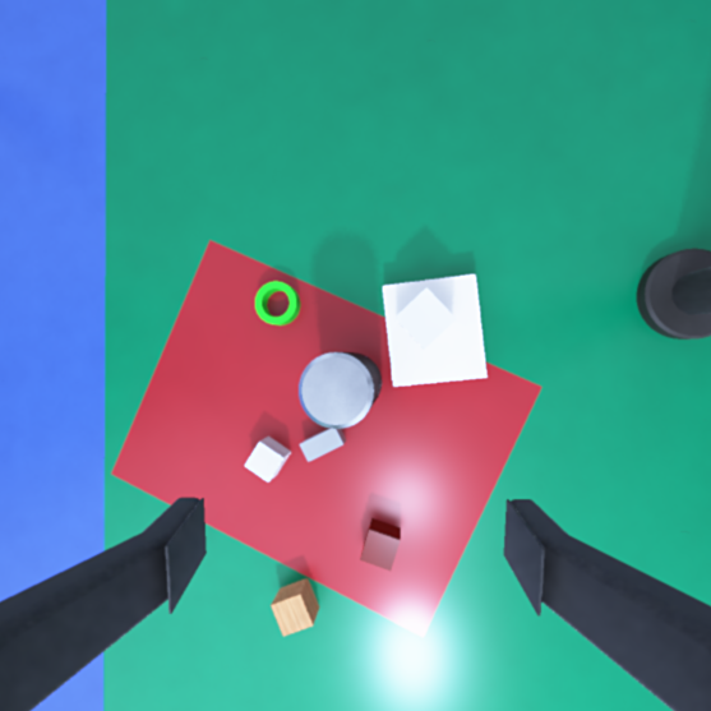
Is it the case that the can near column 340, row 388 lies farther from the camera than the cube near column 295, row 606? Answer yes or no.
no
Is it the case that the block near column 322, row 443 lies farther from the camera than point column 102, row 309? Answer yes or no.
no
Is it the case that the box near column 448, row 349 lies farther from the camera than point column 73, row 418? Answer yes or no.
no
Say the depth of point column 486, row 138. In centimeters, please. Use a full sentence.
From the viewpoint of this photo, point column 486, row 138 is 48.5 cm away.
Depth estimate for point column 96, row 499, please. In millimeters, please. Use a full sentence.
The camera sees point column 96, row 499 at a depth of 1423 mm.
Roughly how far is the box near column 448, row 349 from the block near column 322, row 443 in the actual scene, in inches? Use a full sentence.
A straight line from the box near column 448, row 349 to the block near column 322, row 443 would be 6.6 in long.
